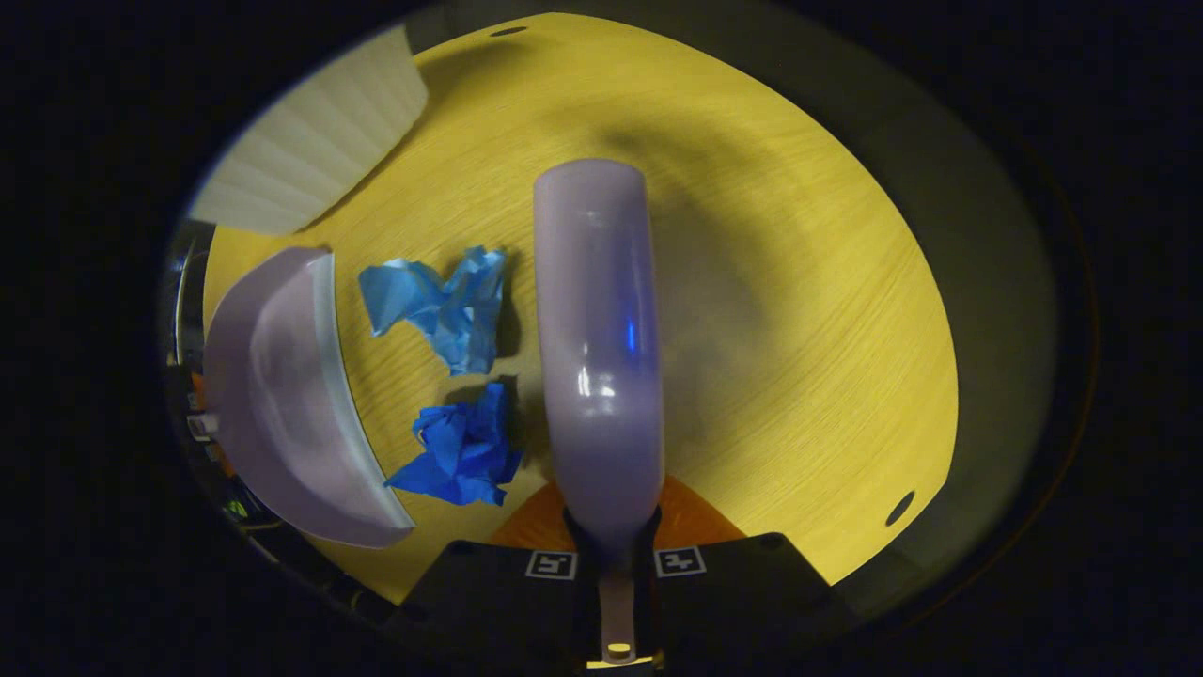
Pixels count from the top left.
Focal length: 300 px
Side to side, the width of the lilac broom is about 0.04 meters.
From the lens, the lilac broom is about 0.09 meters away.
